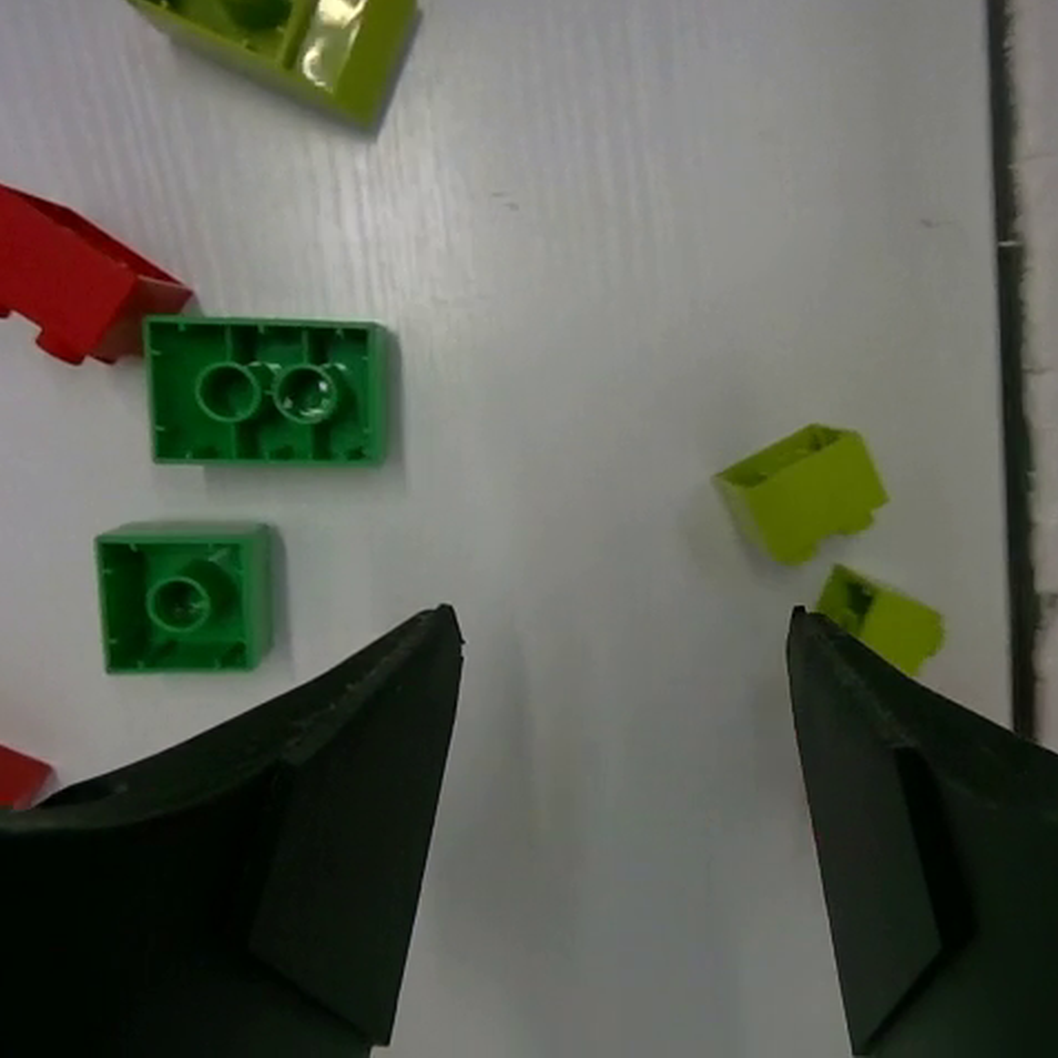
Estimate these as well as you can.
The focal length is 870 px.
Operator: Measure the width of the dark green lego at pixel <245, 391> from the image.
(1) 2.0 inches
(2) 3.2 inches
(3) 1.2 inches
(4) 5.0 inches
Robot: 3
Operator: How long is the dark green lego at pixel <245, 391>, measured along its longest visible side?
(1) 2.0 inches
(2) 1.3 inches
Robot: 1
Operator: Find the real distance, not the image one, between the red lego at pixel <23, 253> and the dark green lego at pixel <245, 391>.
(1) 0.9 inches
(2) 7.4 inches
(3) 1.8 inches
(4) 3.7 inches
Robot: 3
